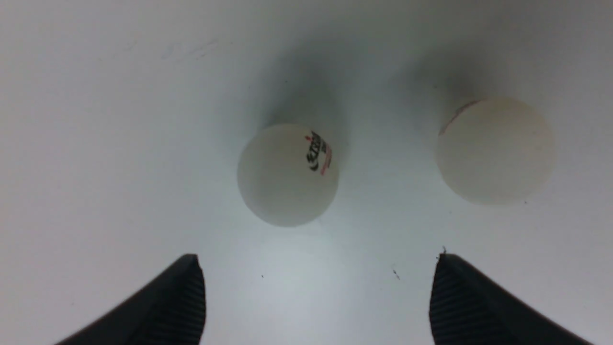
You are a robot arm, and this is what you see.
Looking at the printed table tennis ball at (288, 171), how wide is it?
38 mm

